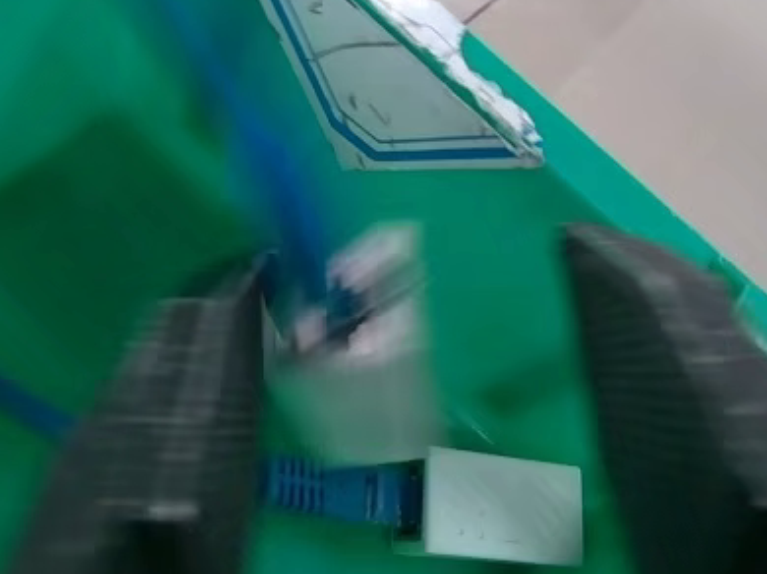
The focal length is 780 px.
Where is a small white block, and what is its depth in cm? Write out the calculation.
Pixel: (498, 508)
Edges: (423, 499), (580, 516)
Apparent span = √((580 - 423)² + (516 - 499)²) = 158 px
Real span ≈ 3.2 cm
Distance from the camera = focal length × real span / apparent span = 780 × 3.2 / 158 = 15.8 cm
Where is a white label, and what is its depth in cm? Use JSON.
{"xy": [366, 65], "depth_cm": 14.2}
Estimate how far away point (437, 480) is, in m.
0.158
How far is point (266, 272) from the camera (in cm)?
11.5
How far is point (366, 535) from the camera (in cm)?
16.3
